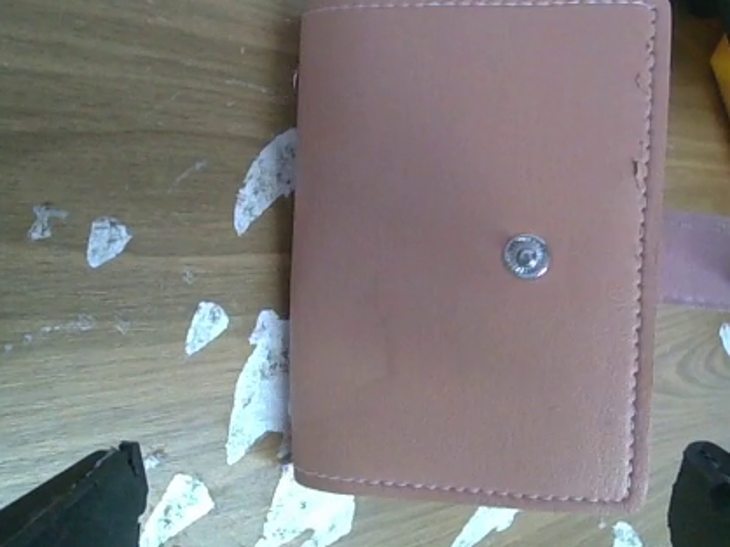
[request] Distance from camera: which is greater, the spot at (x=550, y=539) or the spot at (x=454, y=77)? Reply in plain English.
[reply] The spot at (x=550, y=539) is the farther one.
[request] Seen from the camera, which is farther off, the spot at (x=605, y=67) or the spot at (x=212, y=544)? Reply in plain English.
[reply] The spot at (x=212, y=544) sits farther back.
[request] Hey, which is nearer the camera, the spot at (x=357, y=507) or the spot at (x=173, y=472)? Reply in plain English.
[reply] Closer: the spot at (x=173, y=472)
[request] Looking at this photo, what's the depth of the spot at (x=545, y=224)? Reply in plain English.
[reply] Its depth is about 134 millimetres.
